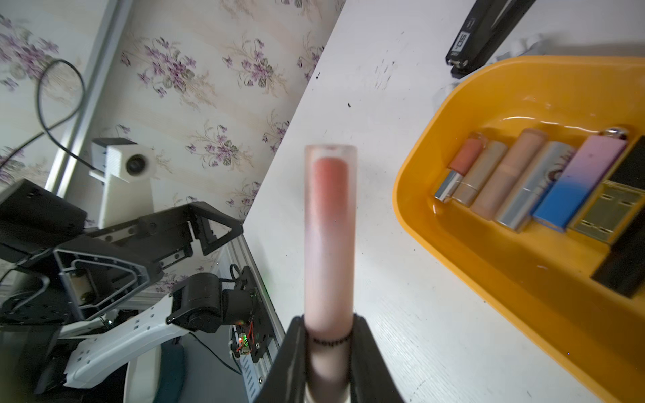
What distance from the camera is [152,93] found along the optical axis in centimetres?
52.2

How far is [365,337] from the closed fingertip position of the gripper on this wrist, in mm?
21

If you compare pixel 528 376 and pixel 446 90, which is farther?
pixel 446 90

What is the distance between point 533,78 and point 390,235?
0.642 ft

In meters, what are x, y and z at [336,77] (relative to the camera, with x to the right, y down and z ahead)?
(0.028, -0.260, 0.514)

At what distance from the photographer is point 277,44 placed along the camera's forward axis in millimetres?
618

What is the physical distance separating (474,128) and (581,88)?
0.267 ft

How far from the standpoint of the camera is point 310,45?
66.0 cm

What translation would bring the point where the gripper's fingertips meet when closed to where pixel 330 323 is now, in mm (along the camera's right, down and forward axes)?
(2, -11, -17)

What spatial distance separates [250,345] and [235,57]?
624 millimetres

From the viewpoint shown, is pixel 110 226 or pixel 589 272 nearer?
pixel 589 272

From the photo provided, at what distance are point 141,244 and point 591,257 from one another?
397 mm

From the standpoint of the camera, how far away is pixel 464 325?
0.212m

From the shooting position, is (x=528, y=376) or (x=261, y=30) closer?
(x=528, y=376)

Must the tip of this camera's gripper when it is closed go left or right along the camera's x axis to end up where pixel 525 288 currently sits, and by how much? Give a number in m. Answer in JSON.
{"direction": "right", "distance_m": 0.166}

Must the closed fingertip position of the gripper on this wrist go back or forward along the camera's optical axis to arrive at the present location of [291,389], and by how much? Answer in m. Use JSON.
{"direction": "back", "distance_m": 0.034}

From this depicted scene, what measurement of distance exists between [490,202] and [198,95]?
0.642m

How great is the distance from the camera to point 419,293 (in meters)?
0.249

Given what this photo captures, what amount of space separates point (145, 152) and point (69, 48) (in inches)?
16.63

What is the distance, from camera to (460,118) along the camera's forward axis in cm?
23.3

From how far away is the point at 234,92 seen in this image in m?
0.605

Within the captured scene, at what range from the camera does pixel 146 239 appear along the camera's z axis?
244 mm

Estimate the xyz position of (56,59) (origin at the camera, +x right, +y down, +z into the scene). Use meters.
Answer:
(-0.505, -0.247, 0.426)

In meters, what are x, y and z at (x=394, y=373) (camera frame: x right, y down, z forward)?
(0.075, 0.175, 0.244)

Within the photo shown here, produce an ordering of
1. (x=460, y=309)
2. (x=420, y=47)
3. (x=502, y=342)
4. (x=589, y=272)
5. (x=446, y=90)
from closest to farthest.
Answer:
(x=589, y=272) < (x=502, y=342) < (x=460, y=309) < (x=446, y=90) < (x=420, y=47)

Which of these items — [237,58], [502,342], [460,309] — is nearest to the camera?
[502,342]

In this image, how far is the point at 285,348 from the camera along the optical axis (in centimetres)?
7.5
